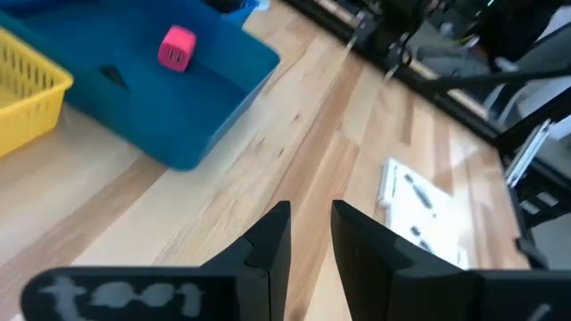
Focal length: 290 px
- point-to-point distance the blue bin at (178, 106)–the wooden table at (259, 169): 11cm
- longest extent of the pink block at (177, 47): 5cm
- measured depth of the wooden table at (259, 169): 32cm
